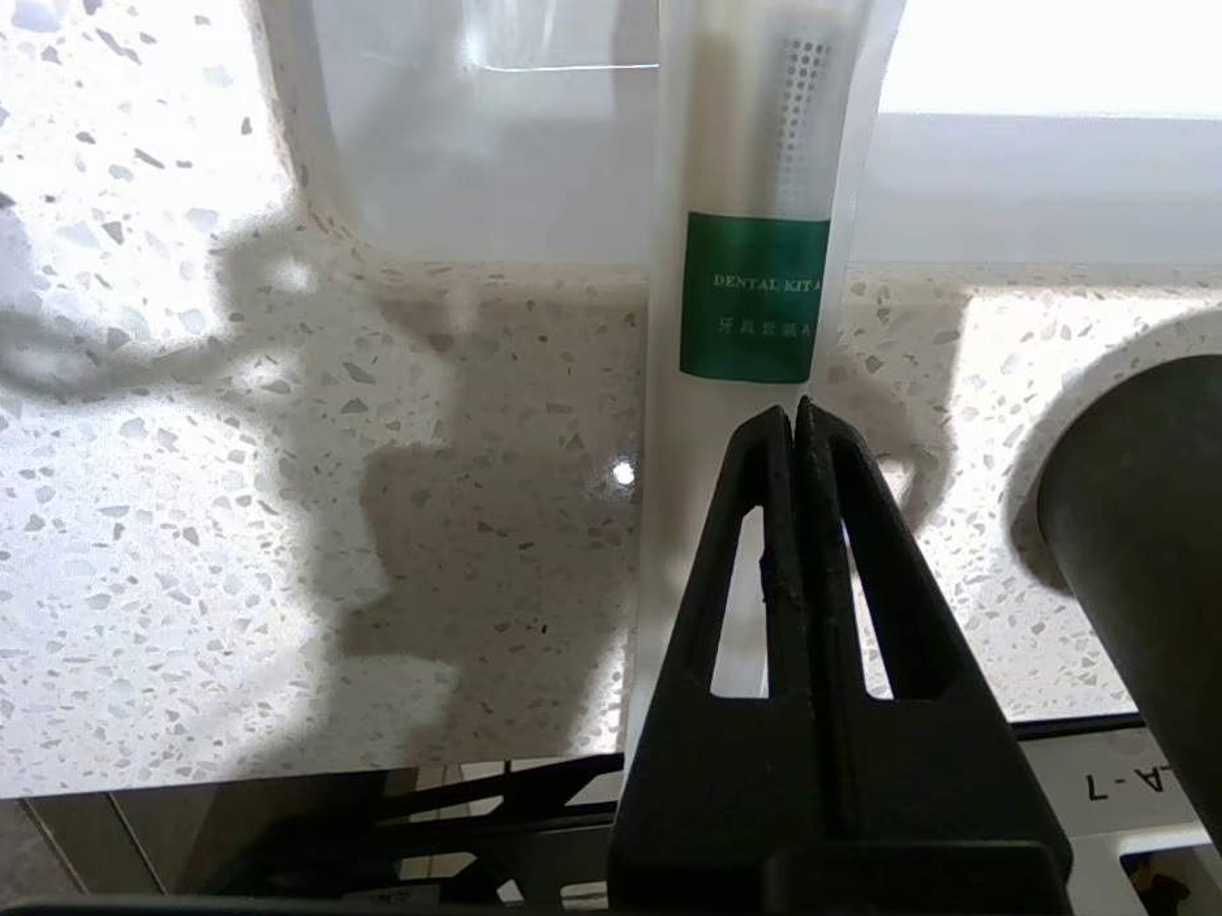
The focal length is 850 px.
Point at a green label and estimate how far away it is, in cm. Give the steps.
Location: (754, 262)
Opposite edges: (745, 381), (759, 219)
Size in pixels = sqrt((759 - 745)**2 + (381 - 219)**2) = 163 px
True size ~ 2.8 cm
Distance = focal length * true size / size in pixels = 850 * 2.8 / 163 = 14.6 cm
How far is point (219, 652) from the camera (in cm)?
18.5
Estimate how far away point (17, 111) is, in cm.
12.4
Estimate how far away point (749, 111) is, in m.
0.128
